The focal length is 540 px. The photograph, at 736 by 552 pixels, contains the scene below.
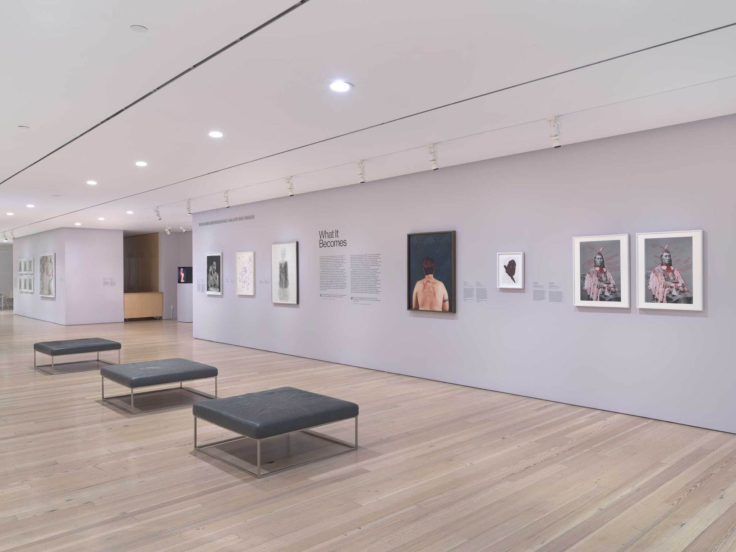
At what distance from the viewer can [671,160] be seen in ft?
20.2

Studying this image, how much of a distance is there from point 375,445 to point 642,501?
7.92 feet

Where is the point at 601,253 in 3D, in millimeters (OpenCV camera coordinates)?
(2899, -283, 6672)

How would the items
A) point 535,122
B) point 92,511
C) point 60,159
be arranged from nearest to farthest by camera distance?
1. point 92,511
2. point 535,122
3. point 60,159

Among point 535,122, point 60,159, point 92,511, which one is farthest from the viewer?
point 60,159

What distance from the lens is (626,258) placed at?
6.45 m

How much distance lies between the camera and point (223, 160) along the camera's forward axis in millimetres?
8164

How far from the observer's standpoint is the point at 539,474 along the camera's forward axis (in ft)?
15.0

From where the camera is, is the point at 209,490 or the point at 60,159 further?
the point at 60,159

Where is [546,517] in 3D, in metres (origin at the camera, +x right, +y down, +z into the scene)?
(1.26, 1.71, 3.80)

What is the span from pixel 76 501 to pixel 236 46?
3699mm

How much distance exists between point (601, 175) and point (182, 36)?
5.13 m

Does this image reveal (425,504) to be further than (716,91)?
No

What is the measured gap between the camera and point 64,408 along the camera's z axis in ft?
23.3

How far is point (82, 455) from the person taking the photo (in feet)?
17.0

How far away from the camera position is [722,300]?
5.78 m

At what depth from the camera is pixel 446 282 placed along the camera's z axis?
8469 millimetres

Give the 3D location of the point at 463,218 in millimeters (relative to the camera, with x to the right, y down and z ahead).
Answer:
(1464, -883, 8273)

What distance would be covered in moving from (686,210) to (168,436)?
6257mm

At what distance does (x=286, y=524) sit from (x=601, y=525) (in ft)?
7.09

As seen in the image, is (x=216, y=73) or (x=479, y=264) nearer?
(x=216, y=73)

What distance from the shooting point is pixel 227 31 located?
12.7ft

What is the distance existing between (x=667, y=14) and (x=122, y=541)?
5005mm
